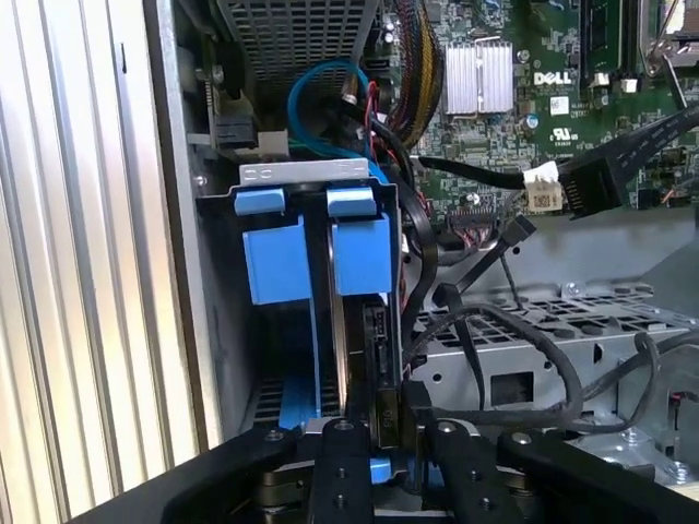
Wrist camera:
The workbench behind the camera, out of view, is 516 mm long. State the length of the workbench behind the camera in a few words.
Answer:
516 mm
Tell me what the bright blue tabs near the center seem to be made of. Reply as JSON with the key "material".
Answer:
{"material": "plastic"}
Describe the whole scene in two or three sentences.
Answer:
The photo looks into an open computer case, with a green circuit board at the upper right and many cables running through the middle. Blue plastic parts sit in a bay near the center, and the black jaws of a gripper reach in from the bottom edge. A ridged, pale surface fills the left side.
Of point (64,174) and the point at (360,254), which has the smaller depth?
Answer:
point at (360,254)
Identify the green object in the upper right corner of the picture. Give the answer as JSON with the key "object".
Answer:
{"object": "computer motherboard"}
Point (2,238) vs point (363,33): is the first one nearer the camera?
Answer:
no
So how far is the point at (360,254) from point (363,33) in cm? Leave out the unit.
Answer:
8.6
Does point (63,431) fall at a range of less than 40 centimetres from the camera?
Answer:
yes
